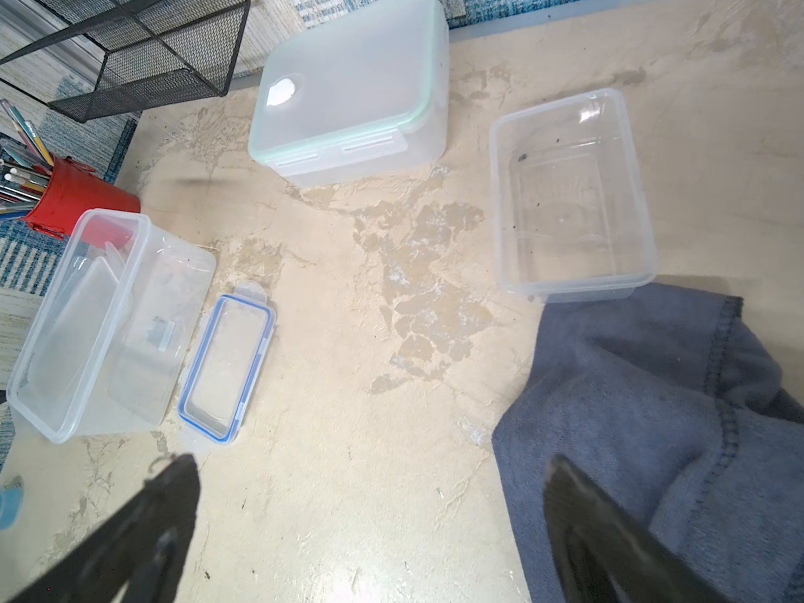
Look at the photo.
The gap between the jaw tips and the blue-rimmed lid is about 14 inches.
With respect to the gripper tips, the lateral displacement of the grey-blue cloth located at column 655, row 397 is 5 inches right.
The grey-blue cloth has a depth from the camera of 7 inches.
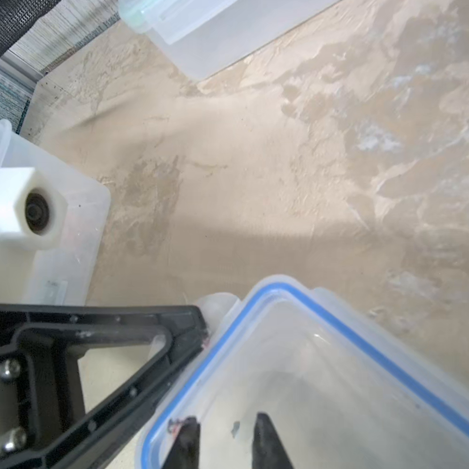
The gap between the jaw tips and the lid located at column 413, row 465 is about 3 inches.
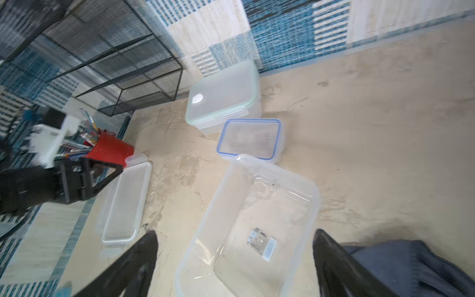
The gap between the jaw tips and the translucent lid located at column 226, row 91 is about 14 inches.
